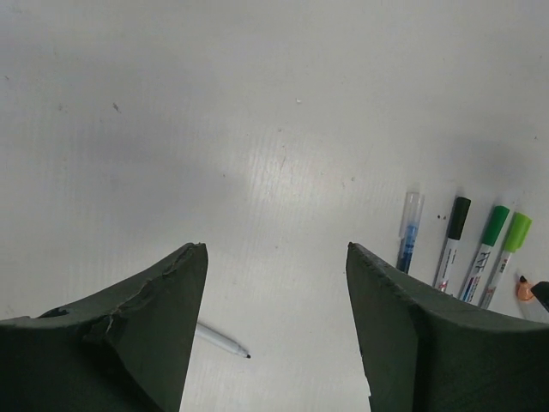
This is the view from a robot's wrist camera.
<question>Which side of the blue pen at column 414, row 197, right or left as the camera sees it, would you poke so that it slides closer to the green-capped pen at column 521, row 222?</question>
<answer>left</answer>
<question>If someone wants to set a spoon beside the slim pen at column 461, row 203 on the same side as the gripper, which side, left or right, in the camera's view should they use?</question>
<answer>left</answer>
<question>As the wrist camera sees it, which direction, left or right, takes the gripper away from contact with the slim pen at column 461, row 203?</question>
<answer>left</answer>
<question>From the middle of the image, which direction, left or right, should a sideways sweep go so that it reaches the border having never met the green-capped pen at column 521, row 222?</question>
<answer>left</answer>
